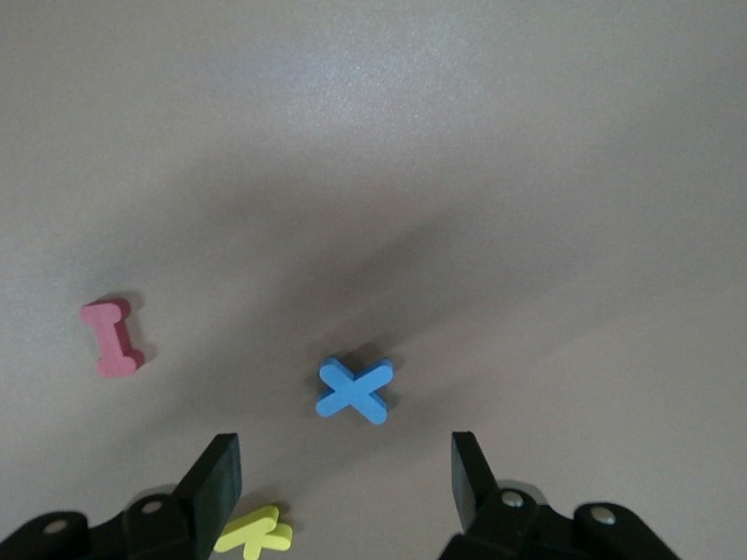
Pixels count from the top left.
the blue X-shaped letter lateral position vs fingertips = Right: 2 mm.
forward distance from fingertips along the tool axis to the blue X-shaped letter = 31 mm.
